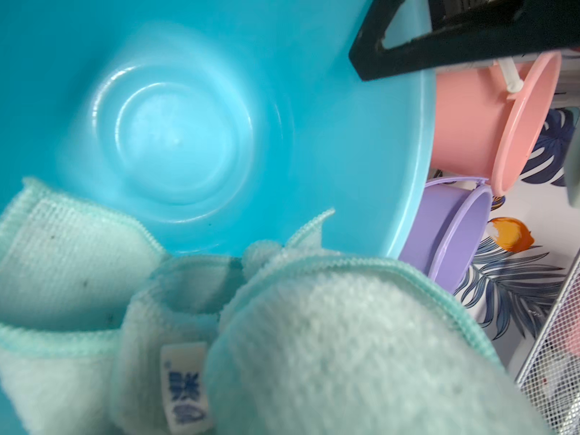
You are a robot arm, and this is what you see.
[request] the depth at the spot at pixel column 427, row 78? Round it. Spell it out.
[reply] Twelve centimetres.
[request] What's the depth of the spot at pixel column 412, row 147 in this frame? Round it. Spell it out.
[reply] Fourteen centimetres.
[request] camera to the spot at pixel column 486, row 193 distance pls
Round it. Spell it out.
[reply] Thirty-eight centimetres.
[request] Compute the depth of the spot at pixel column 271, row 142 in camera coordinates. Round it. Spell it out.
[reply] Nineteen centimetres.
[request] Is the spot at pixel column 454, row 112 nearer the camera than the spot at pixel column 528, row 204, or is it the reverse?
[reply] The spot at pixel column 454, row 112.
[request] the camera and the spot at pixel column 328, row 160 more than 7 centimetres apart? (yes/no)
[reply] Yes.
